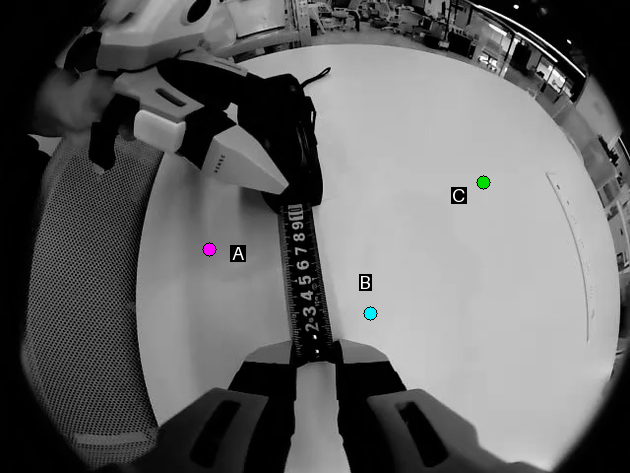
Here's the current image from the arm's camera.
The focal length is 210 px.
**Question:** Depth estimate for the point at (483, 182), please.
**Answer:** around 159 millimetres

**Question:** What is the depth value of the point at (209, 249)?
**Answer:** around 154 millimetres

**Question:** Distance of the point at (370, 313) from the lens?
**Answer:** around 129 millimetres

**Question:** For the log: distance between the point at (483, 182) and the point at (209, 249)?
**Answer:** around 271 millimetres

